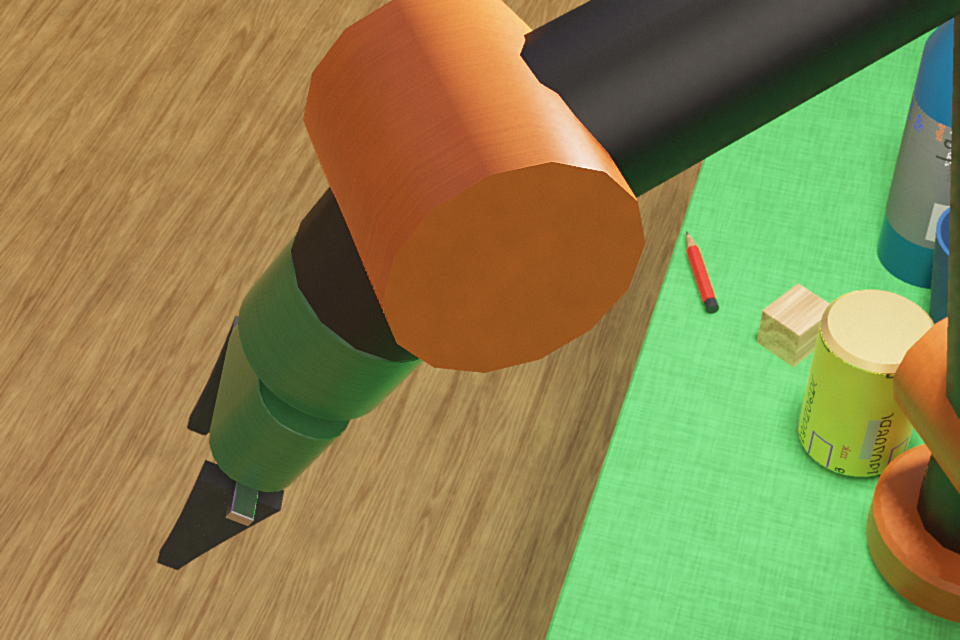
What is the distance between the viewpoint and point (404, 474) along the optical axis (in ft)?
6.727

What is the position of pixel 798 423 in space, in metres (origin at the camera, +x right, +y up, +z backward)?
(0.220, -0.071, -1.159)

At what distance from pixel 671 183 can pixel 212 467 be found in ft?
5.853

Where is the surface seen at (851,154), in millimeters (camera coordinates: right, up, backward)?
(301, 134, -1361)

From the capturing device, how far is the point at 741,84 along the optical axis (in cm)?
62.0

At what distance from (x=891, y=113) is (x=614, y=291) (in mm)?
855

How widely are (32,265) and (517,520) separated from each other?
0.790m

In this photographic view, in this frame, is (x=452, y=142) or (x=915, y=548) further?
(x=915, y=548)

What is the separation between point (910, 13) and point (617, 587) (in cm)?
51.0

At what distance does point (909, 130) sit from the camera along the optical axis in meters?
1.186

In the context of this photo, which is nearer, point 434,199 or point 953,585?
point 434,199

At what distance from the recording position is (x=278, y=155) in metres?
2.471

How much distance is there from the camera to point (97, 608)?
191.1 centimetres

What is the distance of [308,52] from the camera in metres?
2.647

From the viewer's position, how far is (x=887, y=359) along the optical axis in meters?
1.051

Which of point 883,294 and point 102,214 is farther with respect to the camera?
point 102,214

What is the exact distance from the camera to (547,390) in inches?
84.58
